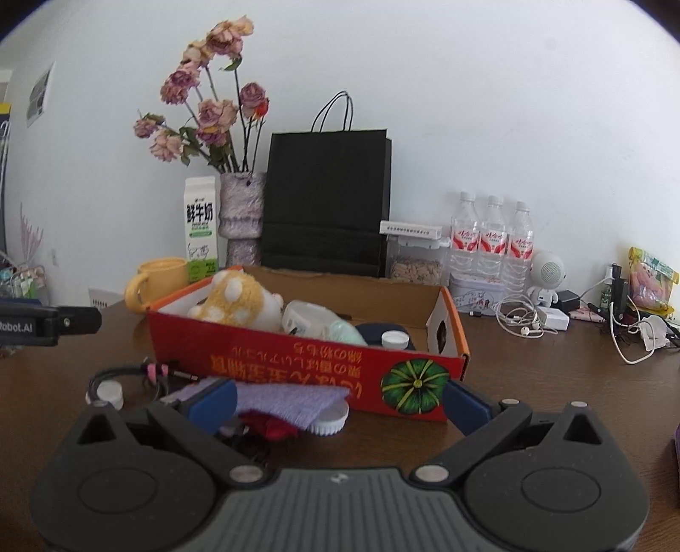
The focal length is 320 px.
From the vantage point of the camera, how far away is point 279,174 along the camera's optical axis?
2.005 feet

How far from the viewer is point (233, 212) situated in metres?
0.642

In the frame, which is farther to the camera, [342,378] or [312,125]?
[312,125]

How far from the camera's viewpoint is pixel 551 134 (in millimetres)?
516

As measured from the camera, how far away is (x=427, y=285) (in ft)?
1.498

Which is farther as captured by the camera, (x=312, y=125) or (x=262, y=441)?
(x=312, y=125)

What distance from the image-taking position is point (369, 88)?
0.596 meters

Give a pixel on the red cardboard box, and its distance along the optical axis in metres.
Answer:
(306,361), 0.275 metres

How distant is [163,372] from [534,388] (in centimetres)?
41.8

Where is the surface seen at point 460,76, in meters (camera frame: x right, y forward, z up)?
(0.268, 0.532, 0.518)

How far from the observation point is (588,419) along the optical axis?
0.064m

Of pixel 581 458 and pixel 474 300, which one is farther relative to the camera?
pixel 474 300

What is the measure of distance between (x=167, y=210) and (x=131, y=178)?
9.26 inches

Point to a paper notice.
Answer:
(41, 94)

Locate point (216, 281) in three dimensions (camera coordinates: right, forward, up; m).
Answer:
(-0.141, 0.340, 0.029)

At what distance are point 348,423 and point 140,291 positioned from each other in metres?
0.393

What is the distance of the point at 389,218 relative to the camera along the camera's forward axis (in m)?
0.684

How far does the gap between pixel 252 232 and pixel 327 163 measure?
0.723ft

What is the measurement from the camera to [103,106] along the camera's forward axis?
78.9 cm
